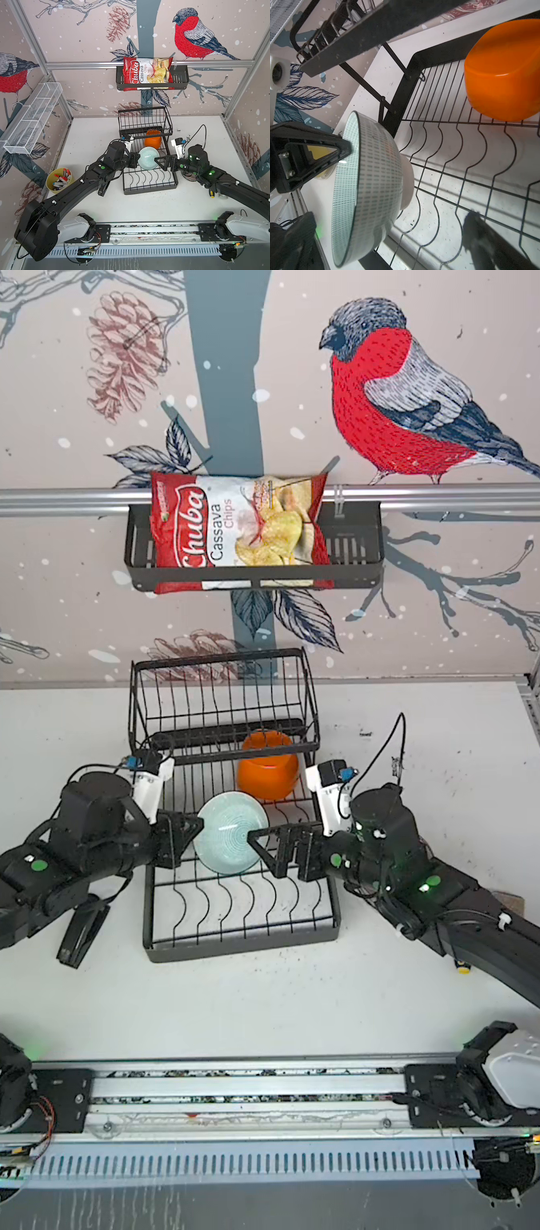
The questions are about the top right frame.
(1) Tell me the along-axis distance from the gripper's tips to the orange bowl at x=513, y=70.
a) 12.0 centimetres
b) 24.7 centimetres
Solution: a
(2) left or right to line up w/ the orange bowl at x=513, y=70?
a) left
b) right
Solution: b
